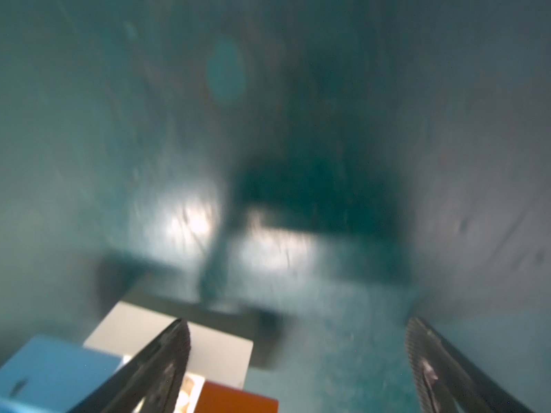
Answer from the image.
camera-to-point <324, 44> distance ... 6 cm
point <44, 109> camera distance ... 8 cm
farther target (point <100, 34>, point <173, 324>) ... point <173, 324>
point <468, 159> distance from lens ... 7 cm
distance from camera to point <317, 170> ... 7 cm
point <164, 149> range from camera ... 8 cm
